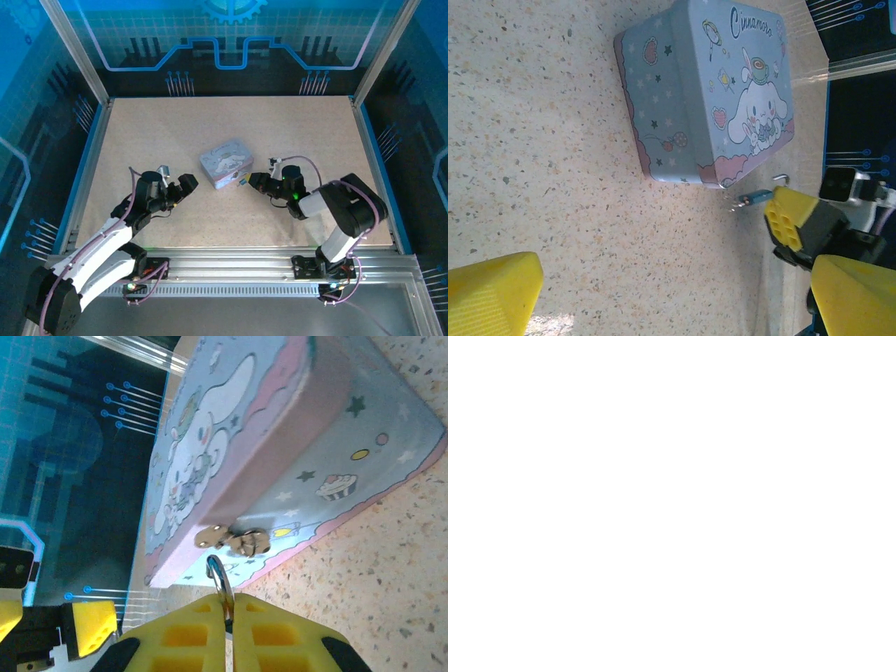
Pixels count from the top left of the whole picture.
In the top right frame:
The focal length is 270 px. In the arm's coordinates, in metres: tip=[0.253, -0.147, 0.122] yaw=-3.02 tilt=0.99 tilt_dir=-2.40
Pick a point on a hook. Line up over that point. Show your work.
Hook: at (781, 177)
Where the gripper would land: (532, 226)
Gap right in the image ≈ 0.422 m
Gap up in the image ≈ 0.030 m
Image right, in the arm's axes = (cos(yaw), sin(yaw)) = (cos(-3.02), sin(-3.02)) = (-0.993, -0.121)
Image up, in the arm's axes = (-sin(yaw), cos(yaw)) = (0.121, -0.993)
Move = gap right × image right + gap up × image up = 0.422 × (-0.993, -0.121) + 0.030 × (0.121, -0.993) = (-0.415, -0.081) m
Target = tip + move = (0.253, -0.147) + (-0.415, -0.081) = (-0.162, -0.228) m
Length of the move = √((-0.415)² + (-0.081)²) = 0.423 m
Lined up before moving (within 0.02 m)? 0.423 ≥ 0.02, so no
